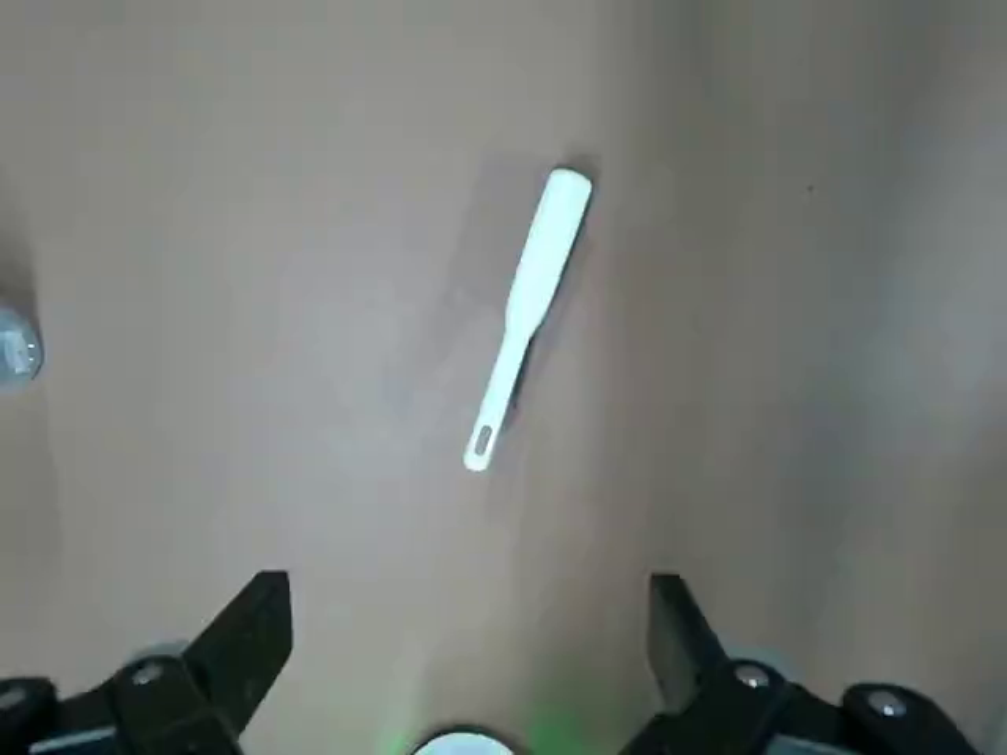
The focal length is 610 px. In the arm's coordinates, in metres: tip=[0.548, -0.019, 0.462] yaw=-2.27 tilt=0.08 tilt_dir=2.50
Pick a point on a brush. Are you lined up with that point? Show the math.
Brush: pixel (521, 313)
Where the gripper would land: (502, 349)
Error right in the image ~ 0.018 m
Error up in the image ~ 0.033 m
Image right, in the arm's axes = (cos(yaw), sin(yaw)) = (cos(-2.27), sin(-2.27)) = (-0.644, -0.765)
Image up, in the arm's axes = (-sin(yaw), cos(yaw)) = (0.765, -0.644)
Move = error right * image right + error up * image up = 0.018 * (-0.644, -0.765) + 0.033 * (0.765, -0.644) = (0.014, -0.035) m
Goal = tip + move = (0.548, -0.019) + (0.014, -0.035) = (0.562, -0.054) m
Distance to move = sqrt(0.014**2 + (-0.035)**2) = 0.038 m
Lined up (within 0.02 m)? 0.038 >= 0.02, so no
